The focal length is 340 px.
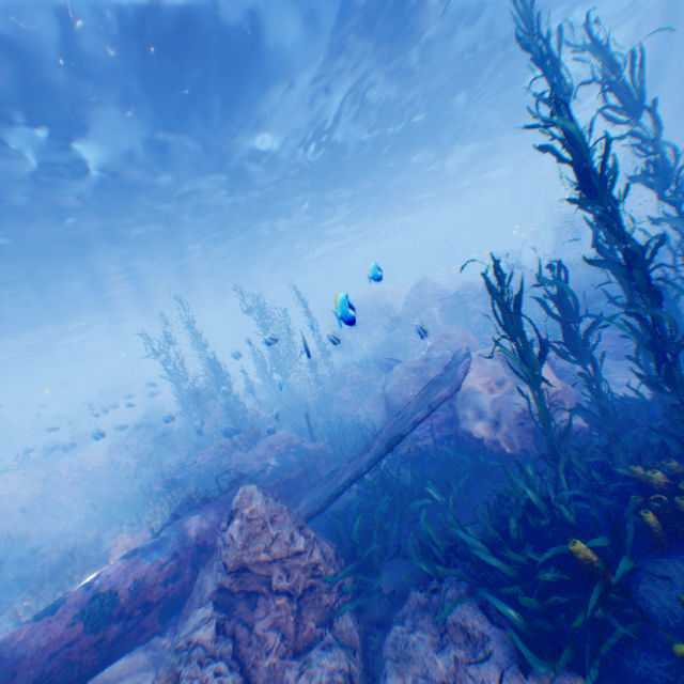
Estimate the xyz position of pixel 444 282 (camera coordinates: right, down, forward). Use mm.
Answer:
(9107, -5293, 30516)

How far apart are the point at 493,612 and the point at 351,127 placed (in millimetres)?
18979

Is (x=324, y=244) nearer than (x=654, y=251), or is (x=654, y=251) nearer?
(x=654, y=251)

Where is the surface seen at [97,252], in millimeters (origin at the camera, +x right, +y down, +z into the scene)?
(-13601, -4970, 19047)

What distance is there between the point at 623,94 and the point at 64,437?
49876 mm

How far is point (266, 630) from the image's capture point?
505 centimetres

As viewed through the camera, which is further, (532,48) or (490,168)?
(490,168)

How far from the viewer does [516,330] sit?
17.0 feet

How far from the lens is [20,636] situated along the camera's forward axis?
14.7ft

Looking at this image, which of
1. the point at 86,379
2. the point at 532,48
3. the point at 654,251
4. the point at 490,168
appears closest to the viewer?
the point at 654,251

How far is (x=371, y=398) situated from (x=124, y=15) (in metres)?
13.5

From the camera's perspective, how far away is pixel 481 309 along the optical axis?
1827cm

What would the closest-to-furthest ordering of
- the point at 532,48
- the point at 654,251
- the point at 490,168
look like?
the point at 654,251 < the point at 532,48 < the point at 490,168

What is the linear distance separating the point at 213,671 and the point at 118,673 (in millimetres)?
2530

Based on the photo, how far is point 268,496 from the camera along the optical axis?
573 cm

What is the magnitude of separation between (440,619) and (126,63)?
1396 cm

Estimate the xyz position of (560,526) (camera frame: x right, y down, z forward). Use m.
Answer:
(3.19, 2.69, 5.00)

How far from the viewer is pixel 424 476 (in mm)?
7891

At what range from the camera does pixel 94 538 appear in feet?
39.9

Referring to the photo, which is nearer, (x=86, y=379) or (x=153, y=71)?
(x=153, y=71)

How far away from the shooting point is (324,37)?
1093 cm

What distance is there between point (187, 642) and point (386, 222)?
43250 mm

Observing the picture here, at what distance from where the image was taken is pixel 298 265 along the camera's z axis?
154ft
